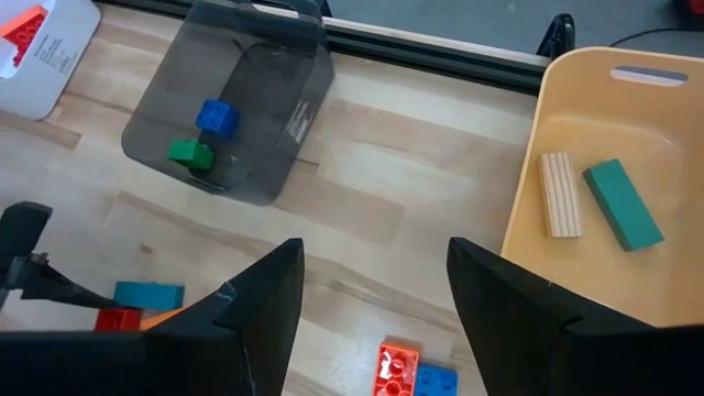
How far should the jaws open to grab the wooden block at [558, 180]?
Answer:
0.027 m
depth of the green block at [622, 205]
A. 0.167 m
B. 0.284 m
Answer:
B.
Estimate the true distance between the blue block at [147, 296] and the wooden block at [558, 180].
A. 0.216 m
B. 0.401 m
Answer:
B.
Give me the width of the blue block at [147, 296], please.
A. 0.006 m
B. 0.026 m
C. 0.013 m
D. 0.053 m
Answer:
B.
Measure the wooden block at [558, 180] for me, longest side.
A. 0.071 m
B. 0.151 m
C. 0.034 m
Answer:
A.
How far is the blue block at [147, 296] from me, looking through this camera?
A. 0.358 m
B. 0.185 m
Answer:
A.
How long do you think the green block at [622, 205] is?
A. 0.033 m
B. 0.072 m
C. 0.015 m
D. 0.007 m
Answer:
B.
